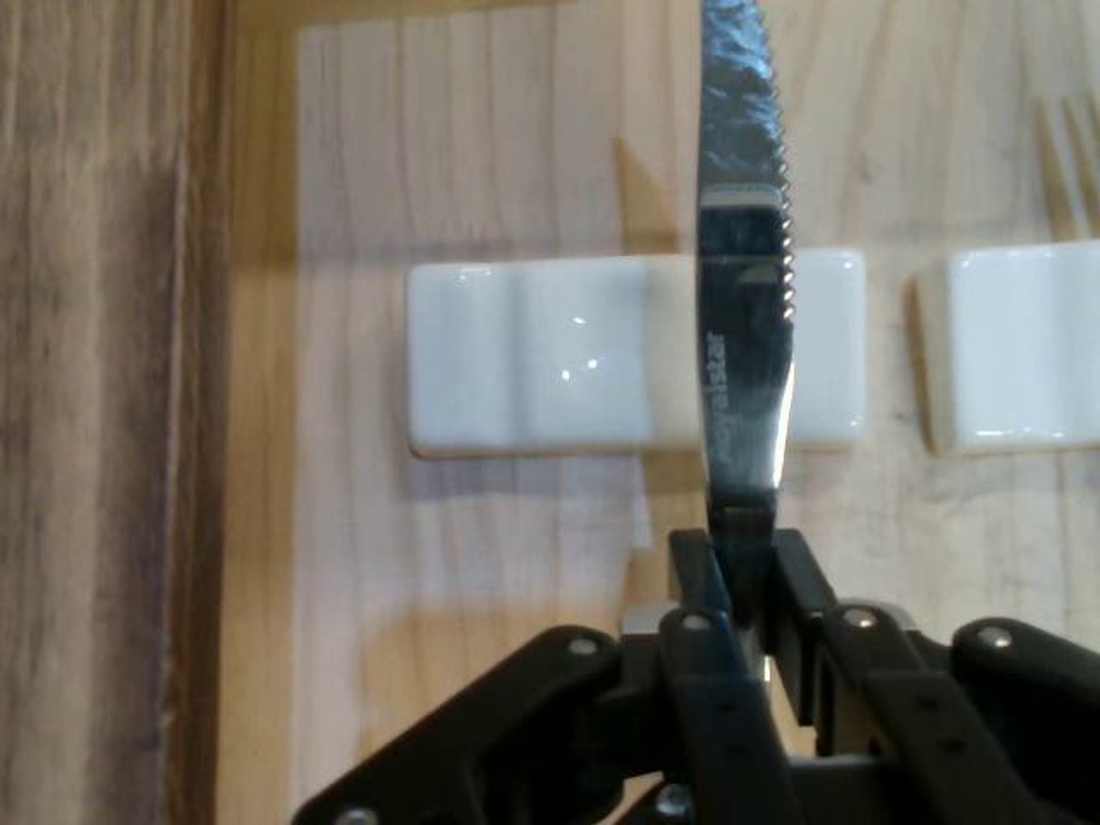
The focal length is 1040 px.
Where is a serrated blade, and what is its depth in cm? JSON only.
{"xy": [743, 275], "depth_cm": 16.8}
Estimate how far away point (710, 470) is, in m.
0.17
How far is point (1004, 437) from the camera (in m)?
0.23
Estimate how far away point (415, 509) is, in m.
0.26
